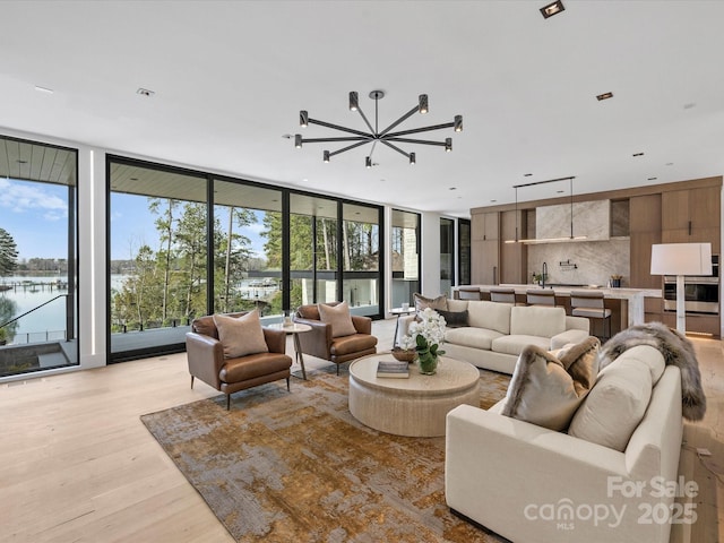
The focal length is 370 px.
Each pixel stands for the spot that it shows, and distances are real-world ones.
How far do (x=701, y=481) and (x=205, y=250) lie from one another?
20.4 ft

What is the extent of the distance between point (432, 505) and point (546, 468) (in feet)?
2.52

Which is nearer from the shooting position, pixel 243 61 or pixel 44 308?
pixel 243 61

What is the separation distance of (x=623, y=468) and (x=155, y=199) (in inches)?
254

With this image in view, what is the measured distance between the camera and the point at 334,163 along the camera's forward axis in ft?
18.7

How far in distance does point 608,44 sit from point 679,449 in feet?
9.40

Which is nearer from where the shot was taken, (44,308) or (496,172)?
(44,308)

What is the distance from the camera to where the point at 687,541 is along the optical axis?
1.79m

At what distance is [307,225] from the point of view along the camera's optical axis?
770cm

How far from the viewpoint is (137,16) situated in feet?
7.67

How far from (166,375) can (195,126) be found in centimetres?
302

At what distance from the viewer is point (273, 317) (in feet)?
23.9

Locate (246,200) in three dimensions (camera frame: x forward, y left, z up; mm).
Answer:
(6777, 2137, 1303)

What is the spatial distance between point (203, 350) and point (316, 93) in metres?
2.66

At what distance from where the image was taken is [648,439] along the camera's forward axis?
144 cm

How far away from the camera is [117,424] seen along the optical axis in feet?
10.3

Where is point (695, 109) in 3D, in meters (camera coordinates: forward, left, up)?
(3.72, -3.37, 1.64)

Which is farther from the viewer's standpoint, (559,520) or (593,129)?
(593,129)

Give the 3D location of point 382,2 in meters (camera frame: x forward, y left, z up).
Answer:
(2.23, -0.13, 1.63)

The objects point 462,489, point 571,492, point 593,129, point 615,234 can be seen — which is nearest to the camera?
point 571,492

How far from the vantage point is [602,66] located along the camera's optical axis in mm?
2920

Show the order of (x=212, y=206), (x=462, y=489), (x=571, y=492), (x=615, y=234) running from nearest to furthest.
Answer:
(x=571, y=492) < (x=462, y=489) < (x=212, y=206) < (x=615, y=234)

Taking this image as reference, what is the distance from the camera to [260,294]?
6914mm
